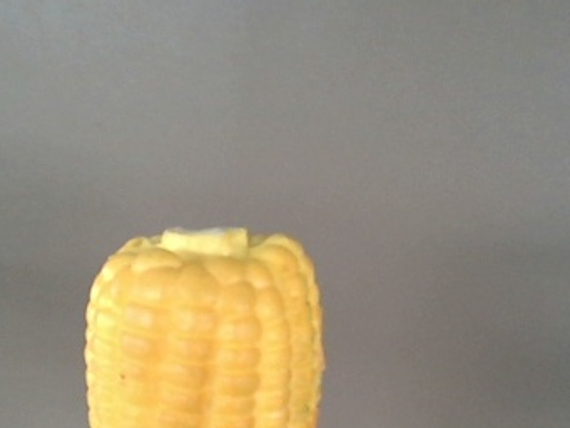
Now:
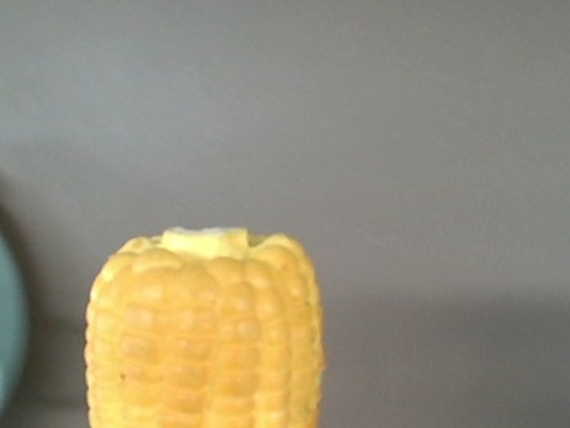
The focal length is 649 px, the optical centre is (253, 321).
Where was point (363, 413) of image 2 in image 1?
out of view
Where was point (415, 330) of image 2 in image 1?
[27, 223]
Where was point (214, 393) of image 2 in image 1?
moved
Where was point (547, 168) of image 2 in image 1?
[138, 68]
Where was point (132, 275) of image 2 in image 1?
moved
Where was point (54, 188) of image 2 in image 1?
out of view
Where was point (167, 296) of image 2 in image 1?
moved
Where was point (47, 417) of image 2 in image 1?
out of view
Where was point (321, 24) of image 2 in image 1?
out of view
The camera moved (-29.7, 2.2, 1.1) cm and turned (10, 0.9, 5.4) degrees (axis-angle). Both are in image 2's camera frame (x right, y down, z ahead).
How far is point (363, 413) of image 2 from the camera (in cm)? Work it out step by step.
In image 1: out of view, so can't triangulate
Estimated depth ≈ 49.0 cm
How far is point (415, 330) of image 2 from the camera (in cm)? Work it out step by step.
In image 1: (27, 223)
Lens distortion: small
With the camera's turn undone = (27, 223) rotated by (-10, -0.9, -5.4) degrees = (15, 359)
Shift in x = 15 - 415 = -400 px
Pixels from centre = 15 - 253 = -238 px
Depth = (focal length × move right - pixels from centre × move ahead) / shift = (649 × (-29.7) - (-238) × 1.1) / (-400) = (-19275.3 - (-261.8)) / (-400) = -19013.5 / (-400) = 47.5 cm
